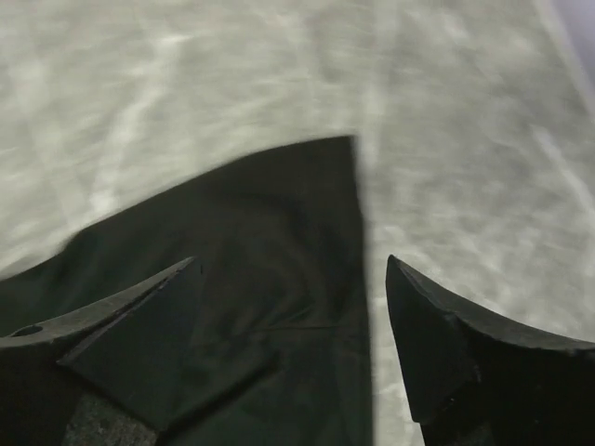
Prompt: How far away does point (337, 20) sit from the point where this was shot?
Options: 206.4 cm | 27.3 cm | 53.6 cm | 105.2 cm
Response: 27.3 cm

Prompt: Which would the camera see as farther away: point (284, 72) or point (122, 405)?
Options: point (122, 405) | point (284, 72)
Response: point (284, 72)

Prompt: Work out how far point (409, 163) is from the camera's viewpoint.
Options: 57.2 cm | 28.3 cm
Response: 28.3 cm

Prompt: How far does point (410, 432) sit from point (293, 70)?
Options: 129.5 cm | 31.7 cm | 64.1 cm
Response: 31.7 cm

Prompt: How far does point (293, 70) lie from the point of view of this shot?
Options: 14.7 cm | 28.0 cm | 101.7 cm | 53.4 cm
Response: 28.0 cm

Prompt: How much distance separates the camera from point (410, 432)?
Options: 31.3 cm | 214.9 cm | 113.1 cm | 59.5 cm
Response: 31.3 cm

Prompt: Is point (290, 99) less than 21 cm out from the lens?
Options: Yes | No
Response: No

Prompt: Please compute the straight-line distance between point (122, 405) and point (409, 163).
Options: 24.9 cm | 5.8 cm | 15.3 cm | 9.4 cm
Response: 24.9 cm

